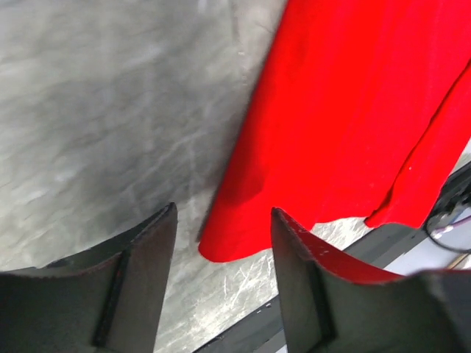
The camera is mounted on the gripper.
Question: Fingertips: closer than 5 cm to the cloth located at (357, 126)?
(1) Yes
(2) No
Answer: 2

